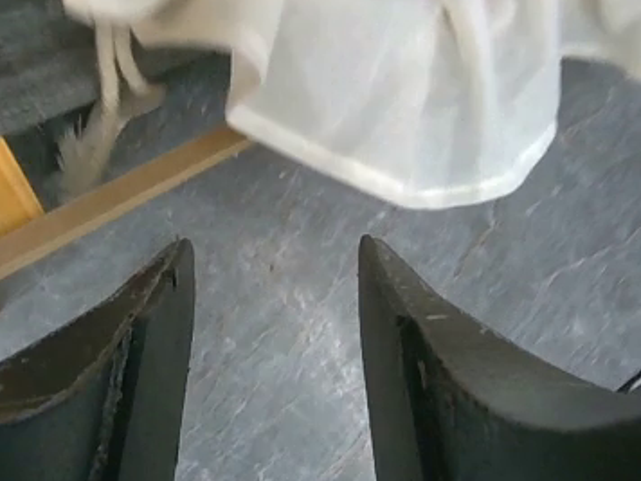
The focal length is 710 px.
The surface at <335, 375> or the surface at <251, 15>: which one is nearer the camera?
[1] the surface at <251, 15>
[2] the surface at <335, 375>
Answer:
[1]
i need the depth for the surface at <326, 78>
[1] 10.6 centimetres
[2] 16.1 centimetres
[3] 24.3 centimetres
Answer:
[3]
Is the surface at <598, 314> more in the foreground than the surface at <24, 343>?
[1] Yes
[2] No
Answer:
[2]
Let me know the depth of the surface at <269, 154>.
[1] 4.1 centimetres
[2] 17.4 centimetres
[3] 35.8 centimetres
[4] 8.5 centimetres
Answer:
[3]
